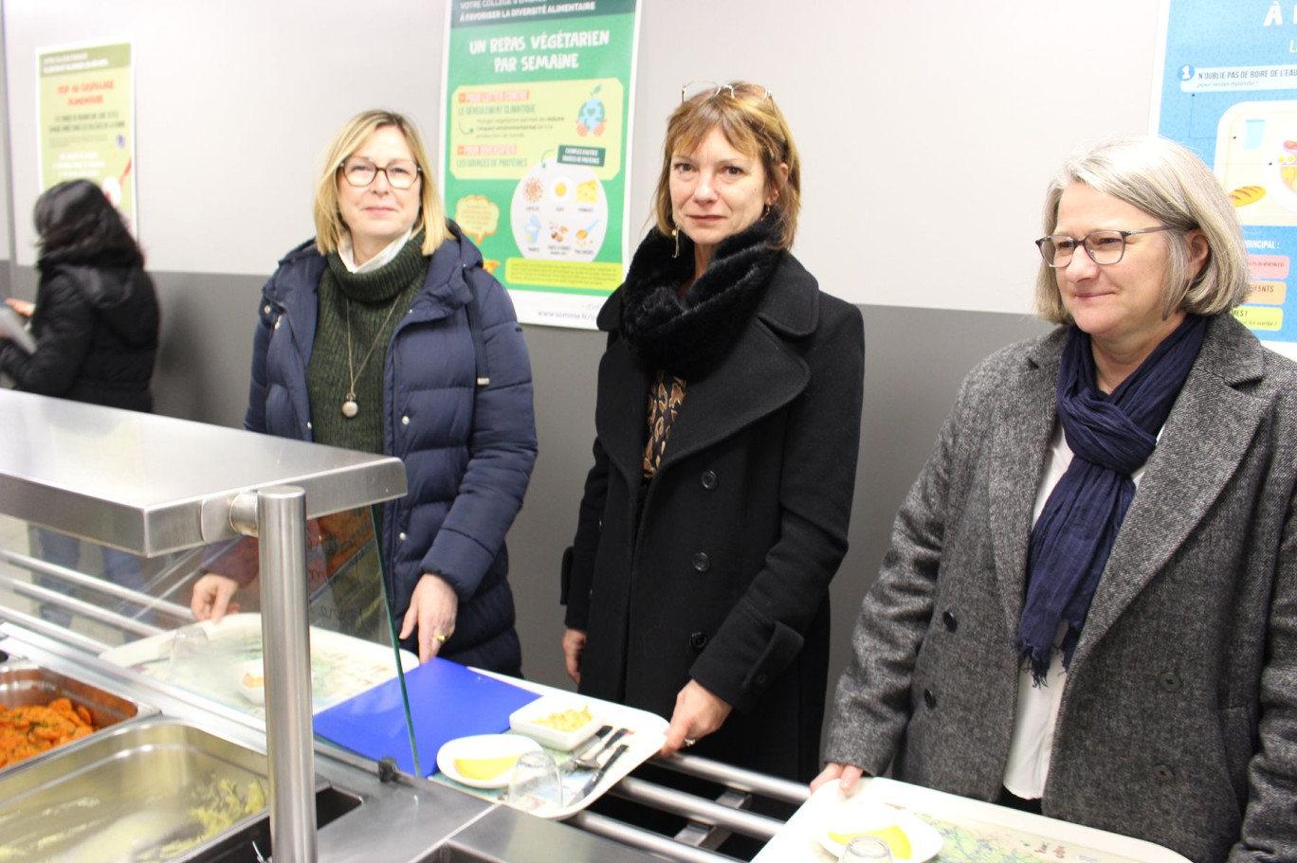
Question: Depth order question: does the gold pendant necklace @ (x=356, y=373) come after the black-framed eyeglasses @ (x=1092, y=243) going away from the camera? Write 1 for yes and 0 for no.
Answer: 1

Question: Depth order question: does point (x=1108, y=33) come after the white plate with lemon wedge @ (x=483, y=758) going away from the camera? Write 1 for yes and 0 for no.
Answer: 1

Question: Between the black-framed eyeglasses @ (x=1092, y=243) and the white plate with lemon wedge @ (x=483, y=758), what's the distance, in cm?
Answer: 100.5 cm

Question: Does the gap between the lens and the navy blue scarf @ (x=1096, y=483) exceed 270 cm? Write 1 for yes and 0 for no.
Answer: 0

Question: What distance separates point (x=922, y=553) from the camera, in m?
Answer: 2.012 m

